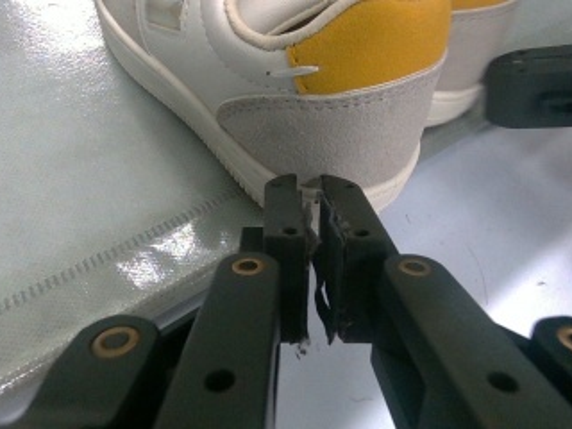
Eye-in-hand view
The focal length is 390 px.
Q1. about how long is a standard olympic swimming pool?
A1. an olympic swimming pool is 50 metres long.

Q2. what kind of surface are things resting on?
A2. they're on a shiny, pale grey-green sheet with a stitched edge.

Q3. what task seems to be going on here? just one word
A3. grasping

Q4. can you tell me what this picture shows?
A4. a black gripper is right by the heel of a white shoe with grey and yellow patches, with part of another shoe behind it.

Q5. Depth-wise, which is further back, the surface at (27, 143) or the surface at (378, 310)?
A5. Of the pair the surface at (27, 143) and the surface at (378, 310), the one farther out is the surface at (27, 143).

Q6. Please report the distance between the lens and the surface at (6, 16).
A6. Looking through the camera, the surface at (6, 16) is about 0.159 m away.

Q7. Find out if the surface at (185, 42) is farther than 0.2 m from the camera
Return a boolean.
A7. False

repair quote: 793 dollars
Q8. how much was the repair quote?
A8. the repair quote was 793 dollars.

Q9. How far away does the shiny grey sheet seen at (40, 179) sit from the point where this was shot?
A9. From where the picture was taken, the shiny grey sheet seen at (40, 179) is about 0.131 m away.

